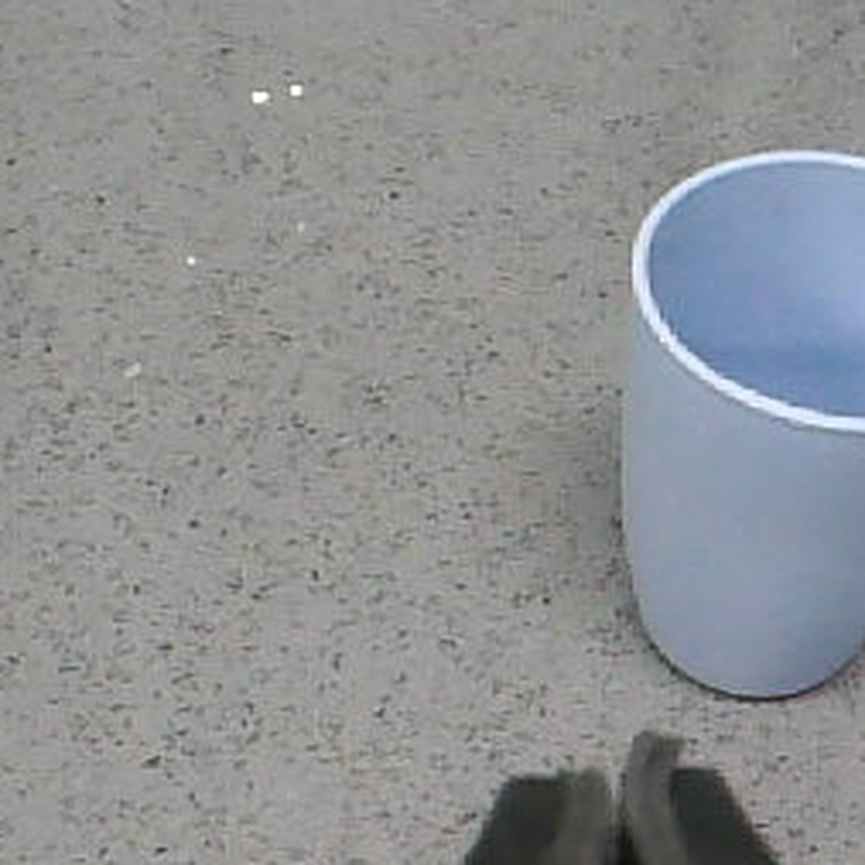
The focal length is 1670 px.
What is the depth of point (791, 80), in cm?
53.7
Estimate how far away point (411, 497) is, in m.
0.408
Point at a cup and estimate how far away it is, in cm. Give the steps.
Pixel: (835, 316)
Edge pixels: (808, 690), (845, 154)
Apparent size = √((845 − 808)² + (690 − 154)²) = 537 px
Actual size ≈ 11.6 cm
Depth = focal length × actual size ÷ apparent size = 1670 × 11.6 ÷ 537 = 36.1 cm
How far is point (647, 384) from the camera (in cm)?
31.4
